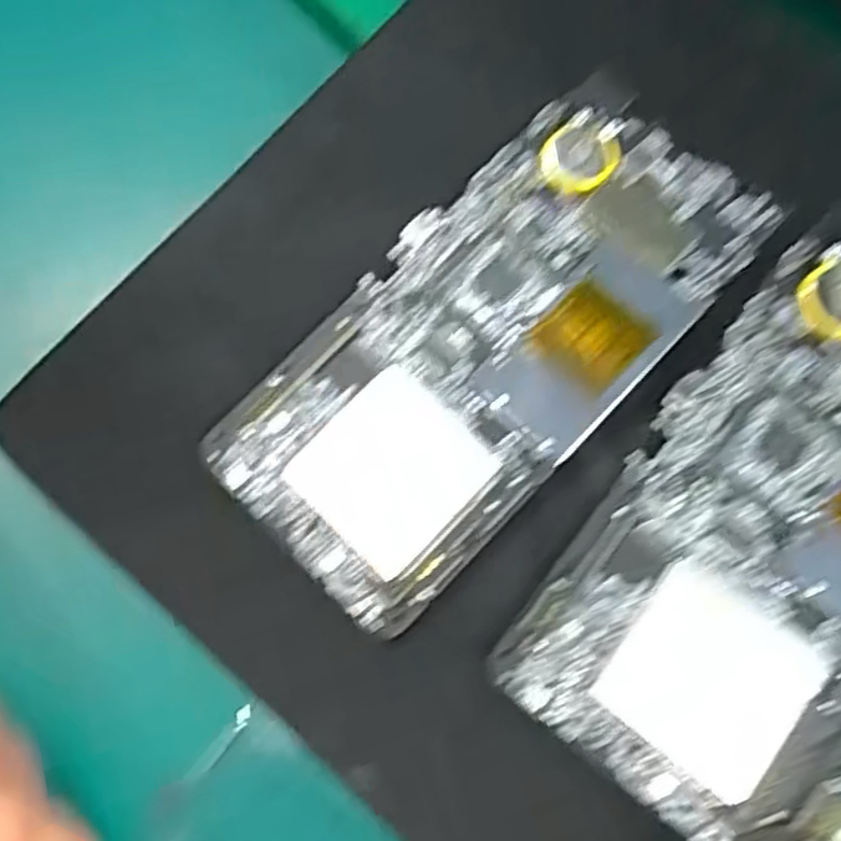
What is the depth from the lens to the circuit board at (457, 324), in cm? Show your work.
Edge pixels: (675, 142), (289, 553)
Physical span across the view ≈ 14.9 cm
Span in the image = sqrt((675 - 289)^2 + (553 - 142)^2) = 564 px
Focal length ≈ 840 px
Distance from the camera = focal length * physical span / span in the image = 840 * 14.9 / 564 = 22.2 cm
